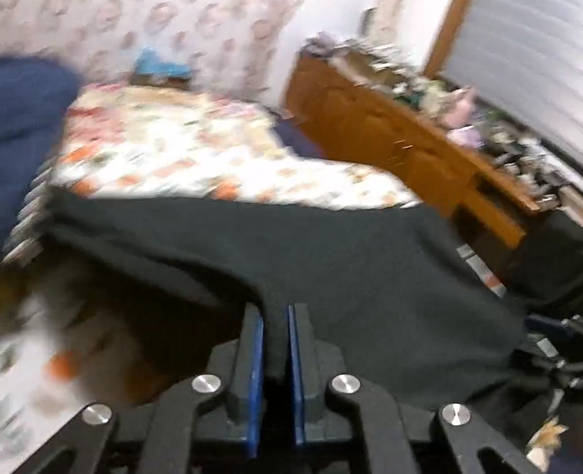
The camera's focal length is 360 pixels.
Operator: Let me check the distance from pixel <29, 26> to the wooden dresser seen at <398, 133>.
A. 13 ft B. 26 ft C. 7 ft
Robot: C
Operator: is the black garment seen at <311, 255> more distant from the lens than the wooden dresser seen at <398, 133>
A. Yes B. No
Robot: B
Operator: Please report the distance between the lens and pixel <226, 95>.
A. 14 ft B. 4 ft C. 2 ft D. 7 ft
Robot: D
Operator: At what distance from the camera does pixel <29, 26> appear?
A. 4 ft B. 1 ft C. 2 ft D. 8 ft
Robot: A
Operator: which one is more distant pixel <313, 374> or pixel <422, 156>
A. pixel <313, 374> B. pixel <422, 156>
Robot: B
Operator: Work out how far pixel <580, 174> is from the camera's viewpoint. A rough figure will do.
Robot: 4 ft.
